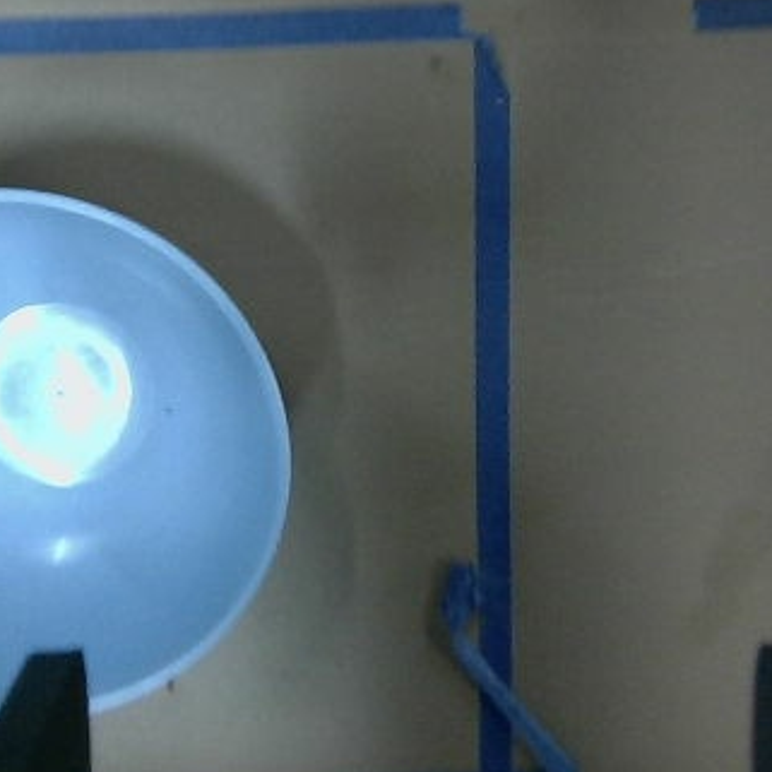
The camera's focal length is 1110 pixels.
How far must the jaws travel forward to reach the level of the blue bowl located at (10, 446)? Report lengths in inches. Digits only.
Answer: 6.6
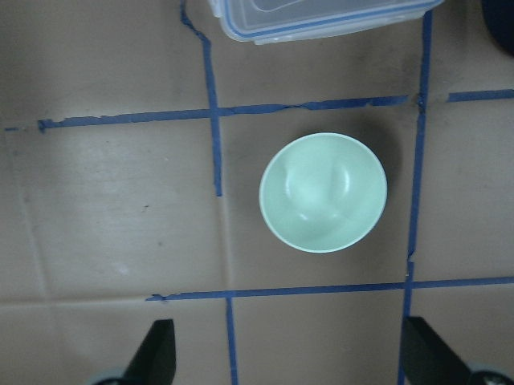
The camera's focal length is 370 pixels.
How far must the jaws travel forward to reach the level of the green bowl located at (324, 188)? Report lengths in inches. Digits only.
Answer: 11.6
